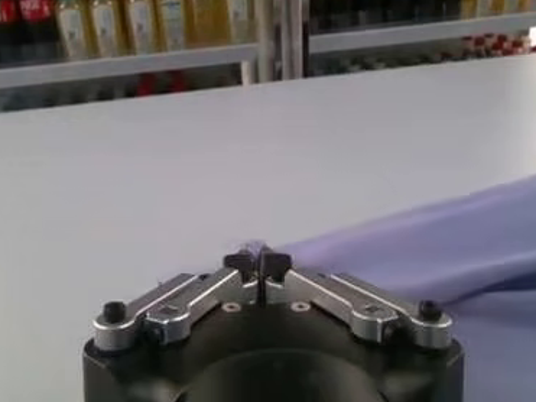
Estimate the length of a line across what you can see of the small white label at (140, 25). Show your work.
Physical size: about 11.0 cm
Endpoints: (137, 2), (145, 53)
Size in pixels = sqrt((145 - 137)^2 + (53 - 2)^2) = 52 px
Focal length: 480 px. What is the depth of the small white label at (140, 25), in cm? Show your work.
Distance from the camera = focal length * physical size / size in pixels = 480 * 11.0 / 52 = 101.5 cm
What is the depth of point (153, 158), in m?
0.41
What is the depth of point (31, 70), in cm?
100.9
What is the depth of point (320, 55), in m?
1.38
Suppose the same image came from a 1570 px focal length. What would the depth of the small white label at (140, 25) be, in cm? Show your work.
Distance from the camera = focal length * physical size / size in pixels = 1570 * 11.0 / 52 = 332.1 cm
